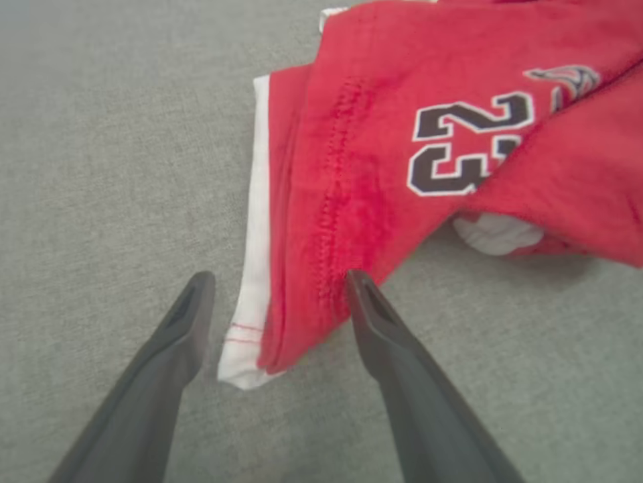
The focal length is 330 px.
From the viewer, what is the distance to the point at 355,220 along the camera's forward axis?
0.11 metres

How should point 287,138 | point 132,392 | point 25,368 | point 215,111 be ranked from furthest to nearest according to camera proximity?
1. point 215,111
2. point 287,138
3. point 25,368
4. point 132,392

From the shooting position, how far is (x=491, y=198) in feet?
0.34

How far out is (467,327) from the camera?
0.399ft

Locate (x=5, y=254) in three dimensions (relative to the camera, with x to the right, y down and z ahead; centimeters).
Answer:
(-11.5, 0.4, 10.5)

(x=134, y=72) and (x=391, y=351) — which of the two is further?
(x=134, y=72)

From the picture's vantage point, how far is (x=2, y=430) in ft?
0.27

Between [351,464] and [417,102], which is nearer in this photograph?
[351,464]

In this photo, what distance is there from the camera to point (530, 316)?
12.8cm

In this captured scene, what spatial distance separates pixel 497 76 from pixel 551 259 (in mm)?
76

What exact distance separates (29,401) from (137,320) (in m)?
0.04

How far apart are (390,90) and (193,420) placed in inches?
5.00

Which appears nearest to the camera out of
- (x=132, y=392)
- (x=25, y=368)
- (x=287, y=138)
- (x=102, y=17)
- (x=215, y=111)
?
(x=132, y=392)

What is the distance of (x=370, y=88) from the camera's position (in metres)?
0.12

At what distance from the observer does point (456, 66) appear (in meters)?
0.12

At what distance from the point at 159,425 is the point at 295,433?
4.9 centimetres

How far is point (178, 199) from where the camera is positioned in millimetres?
126

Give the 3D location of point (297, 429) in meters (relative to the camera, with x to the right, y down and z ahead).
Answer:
(-0.007, 0.058, 0.097)

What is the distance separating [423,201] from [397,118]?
0.105 feet

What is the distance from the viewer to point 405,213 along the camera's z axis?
0.11 metres

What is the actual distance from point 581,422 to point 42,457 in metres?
0.17

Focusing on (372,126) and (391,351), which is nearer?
(391,351)

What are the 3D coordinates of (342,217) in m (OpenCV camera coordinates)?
(0.007, -0.008, 0.109)
